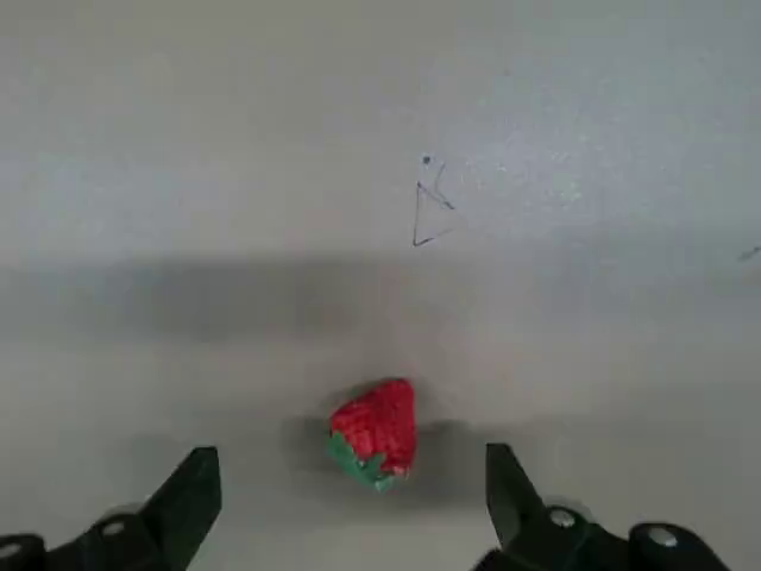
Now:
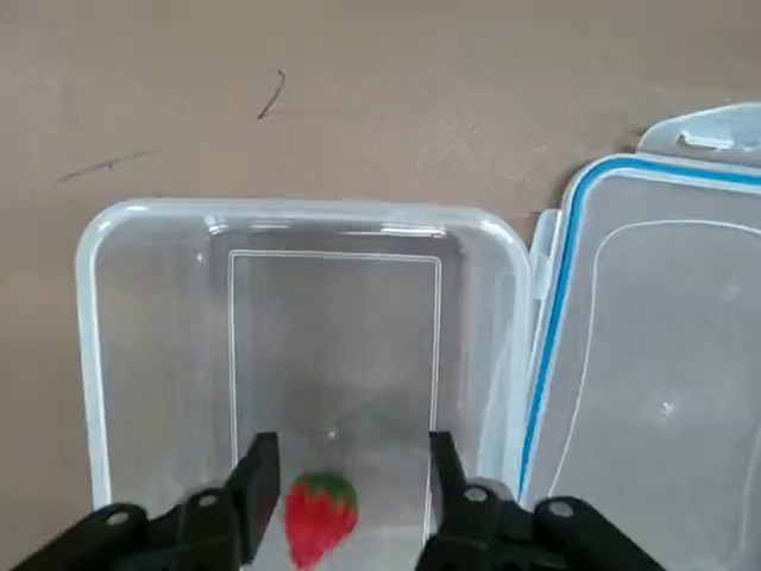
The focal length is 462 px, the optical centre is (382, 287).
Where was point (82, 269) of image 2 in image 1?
out of view
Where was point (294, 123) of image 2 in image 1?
out of view
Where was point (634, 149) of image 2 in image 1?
out of view
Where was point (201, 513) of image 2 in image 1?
on the gripper
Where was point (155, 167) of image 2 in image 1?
out of view
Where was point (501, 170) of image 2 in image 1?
out of view
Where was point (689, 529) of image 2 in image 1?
out of view
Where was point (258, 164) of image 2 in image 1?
out of view
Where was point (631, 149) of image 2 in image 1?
out of view
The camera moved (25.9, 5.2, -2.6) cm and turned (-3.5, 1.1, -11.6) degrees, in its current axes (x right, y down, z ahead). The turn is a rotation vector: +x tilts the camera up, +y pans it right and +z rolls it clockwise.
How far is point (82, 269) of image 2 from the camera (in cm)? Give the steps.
Same point in image 1: out of view, so can't triangulate
Estimated depth ~ 13.1 cm
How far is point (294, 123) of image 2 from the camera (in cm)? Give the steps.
Same point in image 1: out of view, so can't triangulate
Estimated depth ~ 18.3 cm
